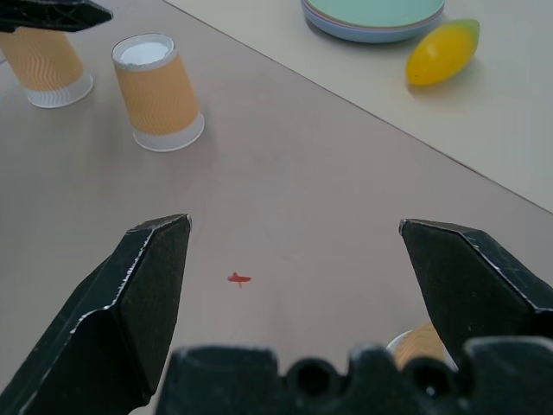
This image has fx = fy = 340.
the spot at pixel x=297, y=336 camera range - 22.6 centimeters.
the spot at pixel x=201, y=154 observed depth - 33.2 centimeters.
the spot at pixel x=261, y=207 distance from viewpoint - 29.2 centimeters.
the spot at pixel x=532, y=199 depth (from camera) - 29.4 centimeters.
farther from lens, the spot at pixel x=36, y=162 or the spot at pixel x=373, y=101 - The spot at pixel x=373, y=101.
measured distance the spot at pixel x=253, y=57 to the spot at pixel x=201, y=154 - 17.7 centimeters.
